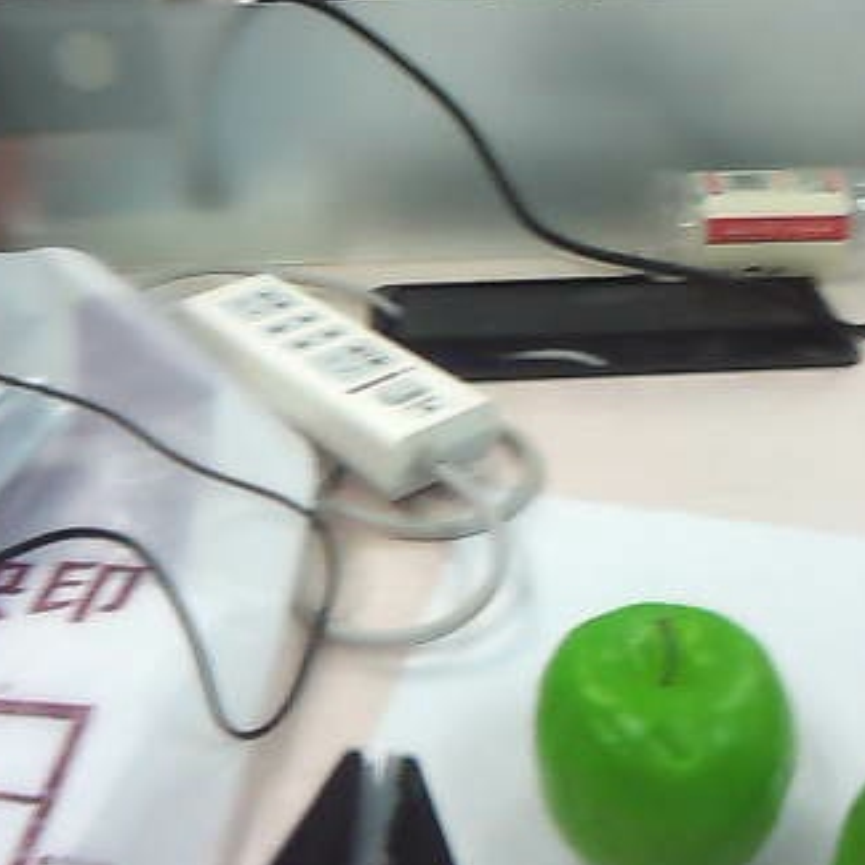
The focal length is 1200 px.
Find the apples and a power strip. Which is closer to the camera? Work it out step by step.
Apples: pixel (664, 746), depth ≈ 33.4 cm
Power strip: pixel (336, 379), depth ≈ 55.4 cm
Compare the depths: 33.4 < 55.4
Answer: apples
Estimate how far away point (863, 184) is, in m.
0.705
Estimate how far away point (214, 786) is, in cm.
38.5
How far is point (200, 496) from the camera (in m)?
0.479
